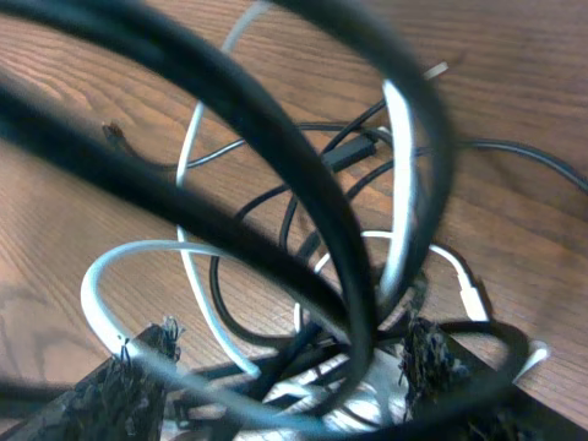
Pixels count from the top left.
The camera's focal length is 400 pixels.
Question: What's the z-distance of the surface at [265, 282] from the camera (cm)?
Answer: 25.9

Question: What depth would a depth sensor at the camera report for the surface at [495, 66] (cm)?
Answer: 22.7

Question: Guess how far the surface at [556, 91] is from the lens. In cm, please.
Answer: 21.0

